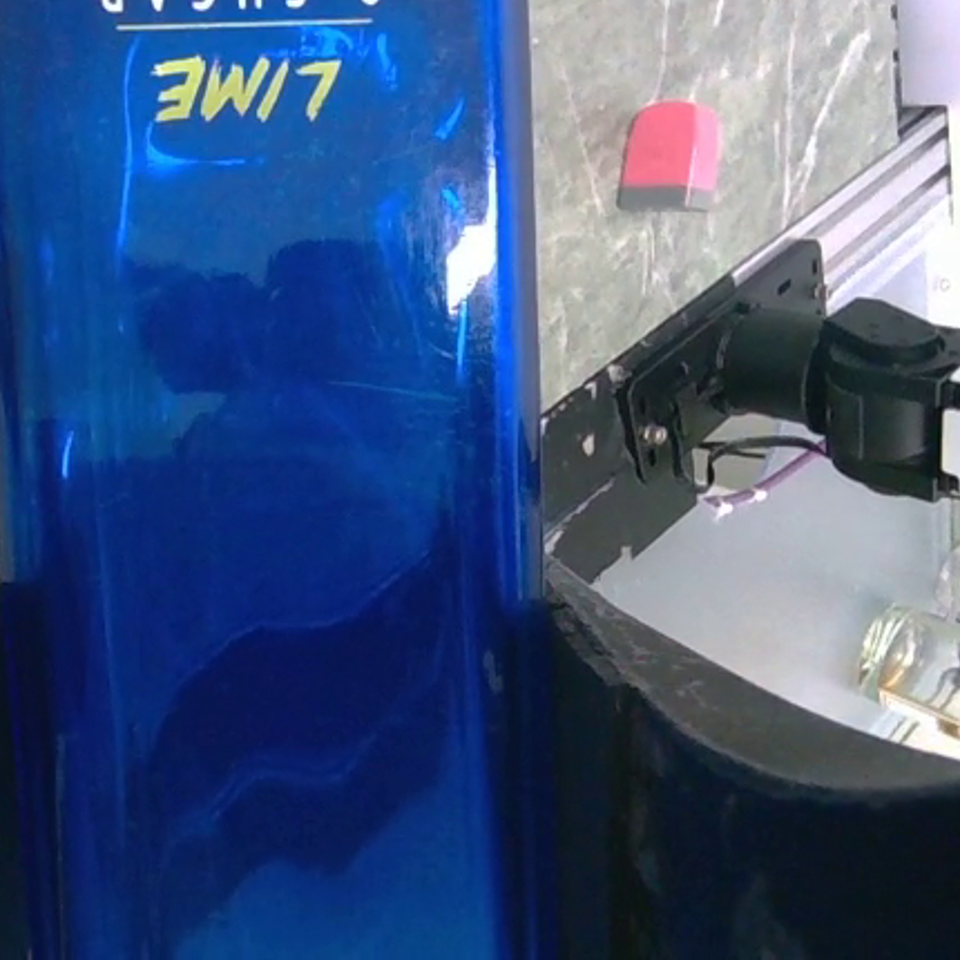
If the robot picked up the small red block at x=670, y=155, it would carry it to the square blue bottle by moving it to the left in the frame.
The square blue bottle is the target; the vertical direction the small red block at x=670, y=155 needs to travel in the image is down.
Pushing the small red block at x=670, y=155 to the square blue bottle moves it, in depth from the camera, closer
